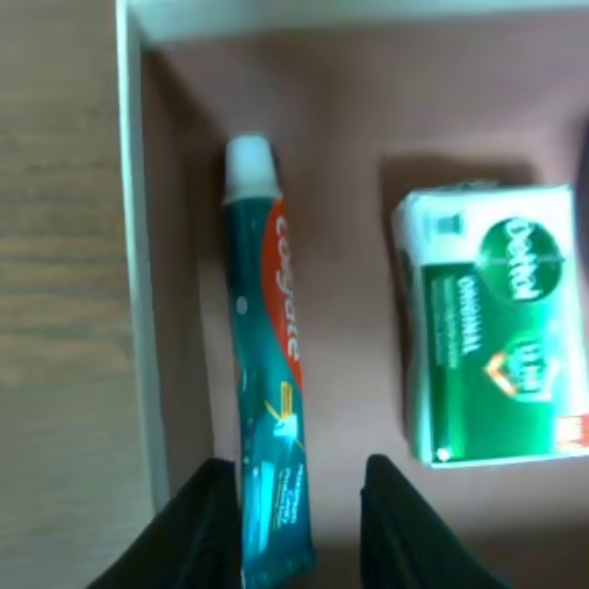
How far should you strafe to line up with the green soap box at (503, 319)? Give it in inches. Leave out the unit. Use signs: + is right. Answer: 2.6
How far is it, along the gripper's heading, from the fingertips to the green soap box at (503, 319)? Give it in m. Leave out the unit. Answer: 0.070
